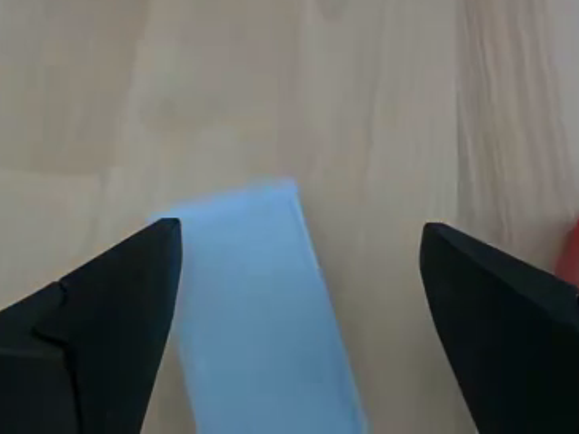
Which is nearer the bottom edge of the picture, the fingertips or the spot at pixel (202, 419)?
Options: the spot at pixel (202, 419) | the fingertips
the spot at pixel (202, 419)
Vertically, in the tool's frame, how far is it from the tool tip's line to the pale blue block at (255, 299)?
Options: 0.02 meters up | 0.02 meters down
0.02 meters down
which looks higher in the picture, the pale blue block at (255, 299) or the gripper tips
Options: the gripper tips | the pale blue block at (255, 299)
the gripper tips
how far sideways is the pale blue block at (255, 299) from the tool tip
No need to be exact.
0.01 meters left
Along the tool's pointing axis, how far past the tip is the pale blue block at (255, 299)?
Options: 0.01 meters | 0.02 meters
0.01 meters
